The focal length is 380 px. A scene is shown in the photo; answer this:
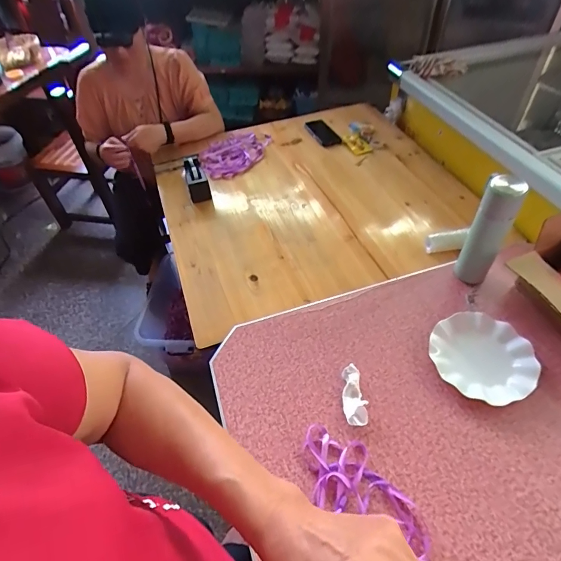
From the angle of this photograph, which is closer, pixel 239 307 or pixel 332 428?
pixel 332 428

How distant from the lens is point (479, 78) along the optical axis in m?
1.22

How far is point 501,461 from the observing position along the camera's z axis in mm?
606

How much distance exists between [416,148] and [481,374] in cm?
78.6

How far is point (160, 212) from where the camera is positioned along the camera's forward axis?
2054 millimetres

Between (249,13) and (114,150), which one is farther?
(249,13)

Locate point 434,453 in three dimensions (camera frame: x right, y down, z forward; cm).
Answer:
(25.0, 28.0, 62.0)

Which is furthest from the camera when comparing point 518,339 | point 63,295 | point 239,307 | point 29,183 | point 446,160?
point 29,183

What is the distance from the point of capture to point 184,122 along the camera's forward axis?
4.304 ft

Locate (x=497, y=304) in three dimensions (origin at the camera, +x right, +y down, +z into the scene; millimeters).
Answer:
(450, 50, 794)

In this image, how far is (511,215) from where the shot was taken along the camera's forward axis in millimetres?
695

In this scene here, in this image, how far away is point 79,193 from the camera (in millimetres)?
2305

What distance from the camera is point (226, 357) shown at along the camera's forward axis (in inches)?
29.89

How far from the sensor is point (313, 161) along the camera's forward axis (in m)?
1.16

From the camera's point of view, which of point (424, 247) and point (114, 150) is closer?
point (424, 247)

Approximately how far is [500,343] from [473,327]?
2.06 inches

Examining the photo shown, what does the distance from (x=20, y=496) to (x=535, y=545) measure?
2.126 ft

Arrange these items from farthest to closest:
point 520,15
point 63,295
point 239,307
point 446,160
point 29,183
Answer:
point 29,183 → point 63,295 → point 520,15 → point 446,160 → point 239,307

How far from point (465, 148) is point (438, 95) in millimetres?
184

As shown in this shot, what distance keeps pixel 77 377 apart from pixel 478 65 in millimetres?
1373

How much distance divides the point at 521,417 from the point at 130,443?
622mm

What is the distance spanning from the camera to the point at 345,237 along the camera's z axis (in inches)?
38.37

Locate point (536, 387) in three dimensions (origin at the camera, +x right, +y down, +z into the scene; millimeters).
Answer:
(441, 185, 660)
